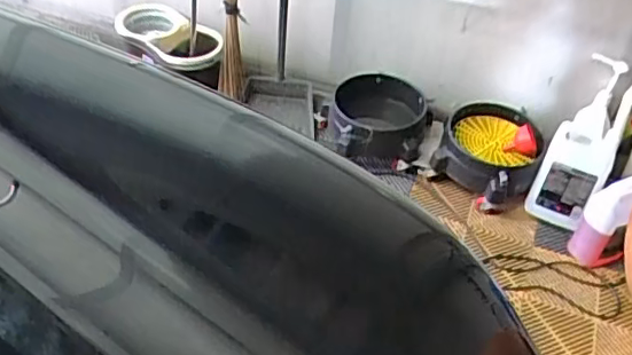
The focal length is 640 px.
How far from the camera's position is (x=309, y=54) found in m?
2.59

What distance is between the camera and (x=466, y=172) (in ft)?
6.03

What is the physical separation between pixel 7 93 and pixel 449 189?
1319 millimetres

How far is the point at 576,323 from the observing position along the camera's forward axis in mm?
1642

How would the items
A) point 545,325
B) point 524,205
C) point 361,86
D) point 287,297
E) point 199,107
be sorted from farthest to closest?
point 361,86
point 524,205
point 545,325
point 287,297
point 199,107

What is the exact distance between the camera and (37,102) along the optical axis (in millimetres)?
783

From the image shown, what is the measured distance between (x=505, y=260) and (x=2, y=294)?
1.69 m

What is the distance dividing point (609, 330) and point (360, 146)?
0.85 meters

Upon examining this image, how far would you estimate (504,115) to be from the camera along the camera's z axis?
6.023 feet

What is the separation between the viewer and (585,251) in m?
1.71

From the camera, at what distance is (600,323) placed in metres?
1.64

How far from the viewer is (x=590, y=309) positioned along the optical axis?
1661 mm

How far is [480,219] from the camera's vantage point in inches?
72.91

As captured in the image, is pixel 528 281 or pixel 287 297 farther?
pixel 528 281

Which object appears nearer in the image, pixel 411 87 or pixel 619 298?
pixel 619 298

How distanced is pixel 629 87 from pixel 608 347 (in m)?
0.66

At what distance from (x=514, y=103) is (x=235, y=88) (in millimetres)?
1314

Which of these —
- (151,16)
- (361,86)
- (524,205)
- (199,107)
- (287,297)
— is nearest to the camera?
(199,107)

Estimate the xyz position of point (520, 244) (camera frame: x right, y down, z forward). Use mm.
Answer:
(576, 190, 1809)

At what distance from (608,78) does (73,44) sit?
1495mm

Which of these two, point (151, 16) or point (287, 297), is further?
point (151, 16)

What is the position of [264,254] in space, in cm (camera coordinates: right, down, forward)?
(-6.5, 9.8, 80.4)

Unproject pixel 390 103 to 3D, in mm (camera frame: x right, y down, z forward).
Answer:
(233, -231, 2009)
